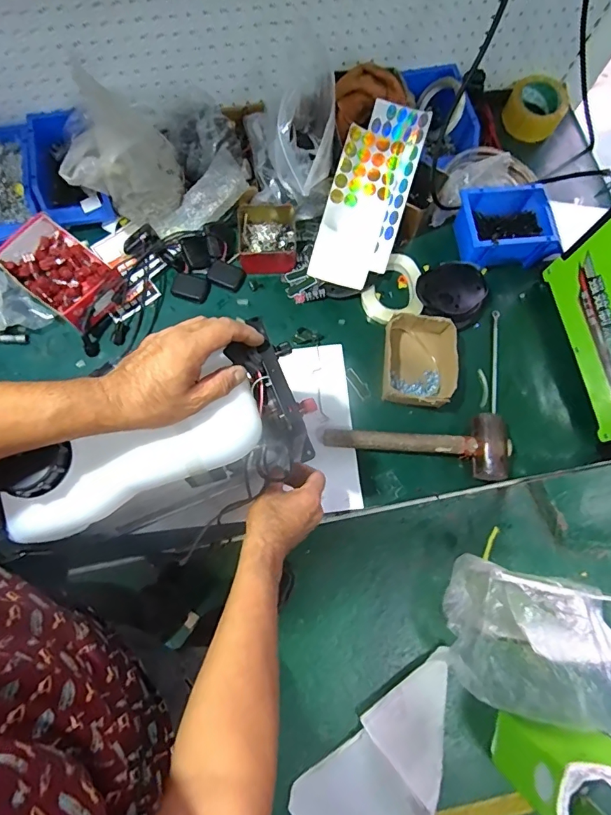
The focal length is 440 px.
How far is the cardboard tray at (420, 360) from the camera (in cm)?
71.4
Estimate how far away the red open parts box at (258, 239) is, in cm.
77.4
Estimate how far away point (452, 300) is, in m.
0.730
